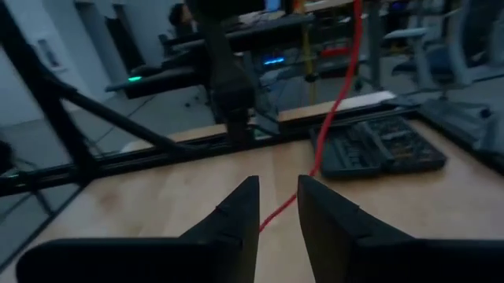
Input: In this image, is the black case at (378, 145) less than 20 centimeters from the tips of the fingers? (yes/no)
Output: no
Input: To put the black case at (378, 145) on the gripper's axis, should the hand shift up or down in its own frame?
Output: down
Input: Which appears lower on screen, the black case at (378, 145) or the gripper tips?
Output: the gripper tips
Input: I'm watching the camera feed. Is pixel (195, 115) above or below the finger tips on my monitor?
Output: above
